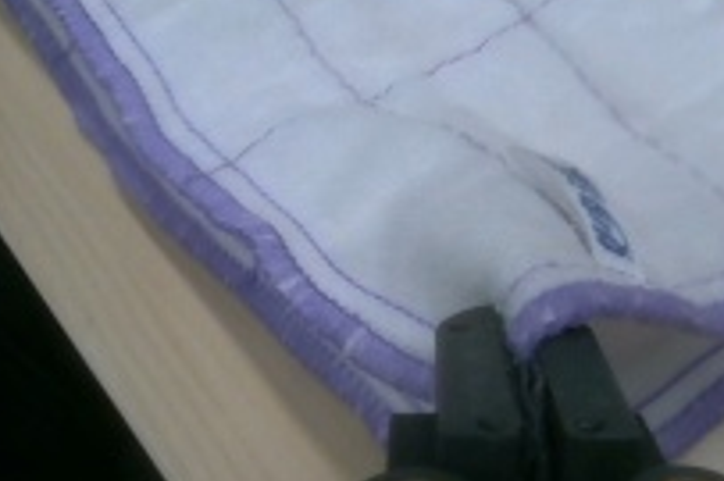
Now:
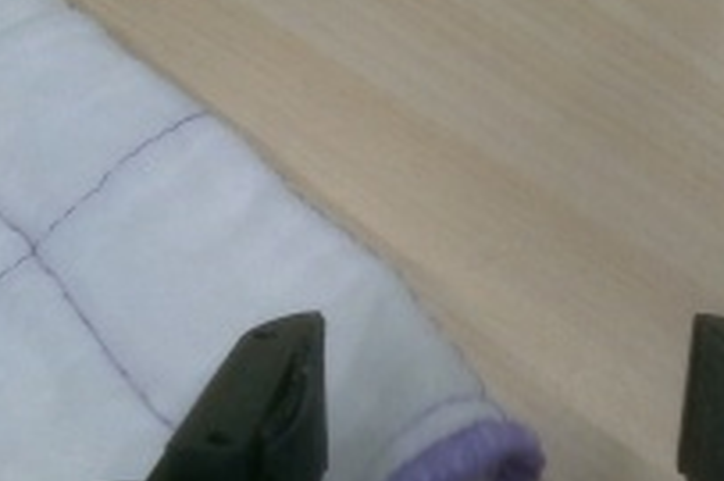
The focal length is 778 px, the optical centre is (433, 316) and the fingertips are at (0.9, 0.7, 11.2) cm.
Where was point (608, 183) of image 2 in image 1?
out of view
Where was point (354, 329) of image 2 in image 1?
out of view
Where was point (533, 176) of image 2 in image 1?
out of view
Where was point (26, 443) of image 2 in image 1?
[530, 135]
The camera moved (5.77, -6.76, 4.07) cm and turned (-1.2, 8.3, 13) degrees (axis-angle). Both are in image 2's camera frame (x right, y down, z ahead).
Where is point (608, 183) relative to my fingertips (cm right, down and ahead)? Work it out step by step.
Match in image 1: out of view, so can't triangulate
Depth by eye ≈ 15.1 cm
Right of the camera = (x - centre x) · depth / focal length = (608 - 433) · 15.1 / 778 = 3.4 cm
Down from the camera = (y - centre y) · depth / focal length = (183 - 316) · 15.1 / 778 = -2.6 cm
Offset = (right, down, depth) - fingertips = (3.4, -2.6, 15.1) - (0.9, 0.7, 11.2) = (2.5, -3.3, 3.9) cm
Between the fingers? no
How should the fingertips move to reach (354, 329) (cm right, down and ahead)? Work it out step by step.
Match in image 1: out of view, so can't triangulate
Depth by eye ≈ 12.6 cm
Right of the camera = (x - centre x) · depth / focal length = (354 - 433) · 12.6 / 778 = -1.3 cm
Down from the camera = (y - centre y) · depth / focal length = (329 - 316) · 12.6 / 778 = 0.2 cm
Offset = (right, down, depth) - fingertips = (-1.3, 0.2, 12.6) - (0.9, 0.7, 11.2) = (-2.2, -0.5, 1.4) cm
Between the fingers? maybe
